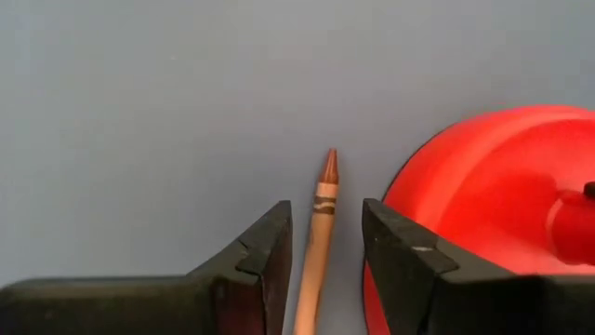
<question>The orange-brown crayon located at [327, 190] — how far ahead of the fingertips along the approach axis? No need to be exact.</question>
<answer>1cm.</answer>
